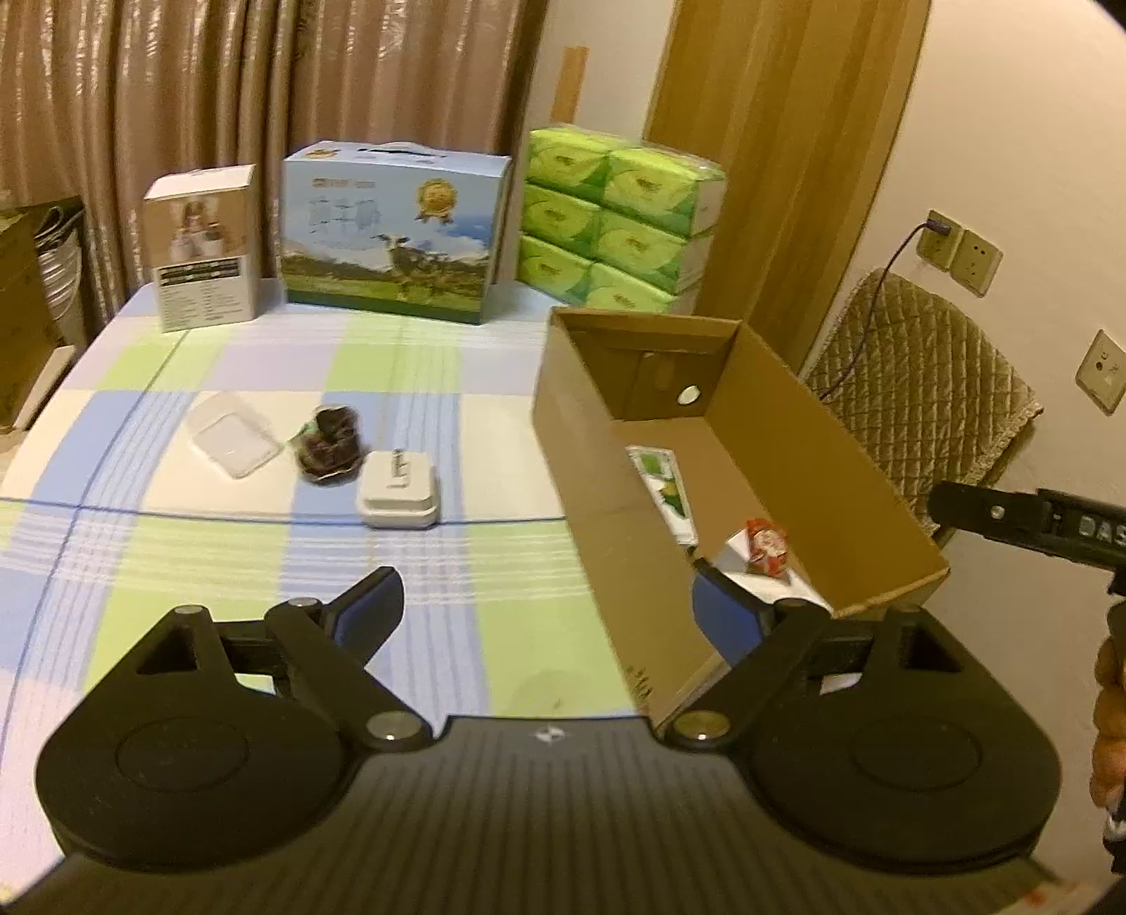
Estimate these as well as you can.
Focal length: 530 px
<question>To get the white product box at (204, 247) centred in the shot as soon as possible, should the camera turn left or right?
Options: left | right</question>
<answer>left</answer>
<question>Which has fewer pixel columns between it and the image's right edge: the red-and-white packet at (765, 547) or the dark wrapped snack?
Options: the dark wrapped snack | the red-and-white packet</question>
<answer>the red-and-white packet</answer>
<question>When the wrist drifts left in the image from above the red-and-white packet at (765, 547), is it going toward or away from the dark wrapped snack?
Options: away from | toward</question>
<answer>toward</answer>
